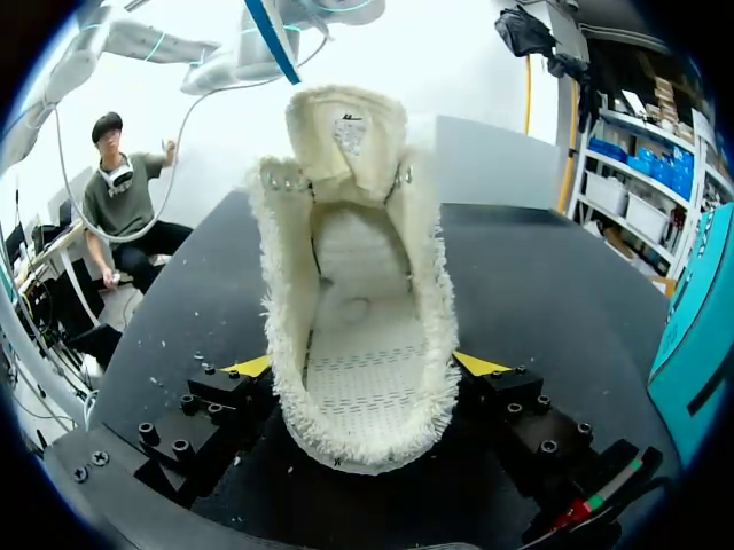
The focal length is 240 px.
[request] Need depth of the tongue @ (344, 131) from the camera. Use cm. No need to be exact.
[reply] around 15 cm
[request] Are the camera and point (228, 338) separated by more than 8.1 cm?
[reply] yes
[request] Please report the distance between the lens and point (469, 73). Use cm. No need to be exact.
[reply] around 115 cm
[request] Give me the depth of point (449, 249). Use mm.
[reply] around 235 mm
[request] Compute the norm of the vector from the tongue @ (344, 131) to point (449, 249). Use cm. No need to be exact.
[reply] around 15 cm
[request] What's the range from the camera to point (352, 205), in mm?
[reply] around 171 mm
